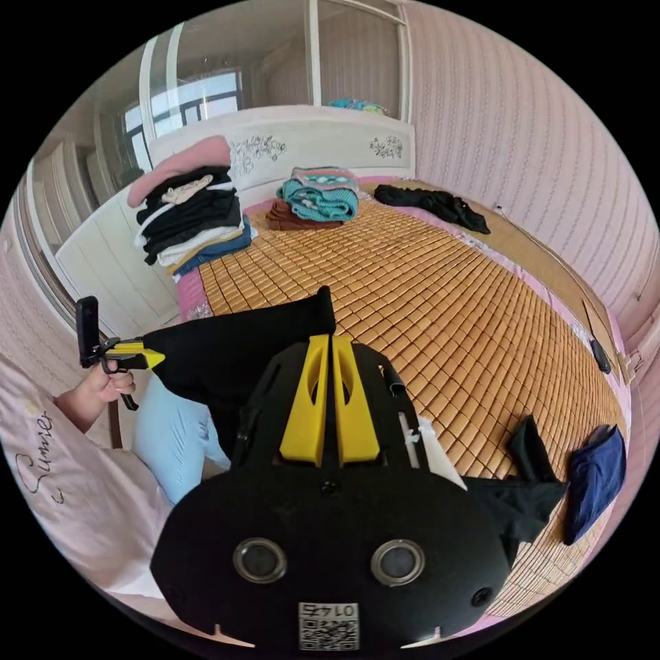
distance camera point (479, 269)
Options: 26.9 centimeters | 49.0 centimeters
49.0 centimeters
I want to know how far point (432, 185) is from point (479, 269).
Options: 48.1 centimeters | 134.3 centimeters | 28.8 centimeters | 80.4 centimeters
134.3 centimeters
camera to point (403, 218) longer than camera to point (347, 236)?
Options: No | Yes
Yes
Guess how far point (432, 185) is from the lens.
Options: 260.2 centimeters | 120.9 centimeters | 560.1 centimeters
120.9 centimeters
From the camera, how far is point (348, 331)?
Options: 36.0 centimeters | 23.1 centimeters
36.0 centimeters
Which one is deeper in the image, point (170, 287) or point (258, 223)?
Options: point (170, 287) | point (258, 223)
point (170, 287)
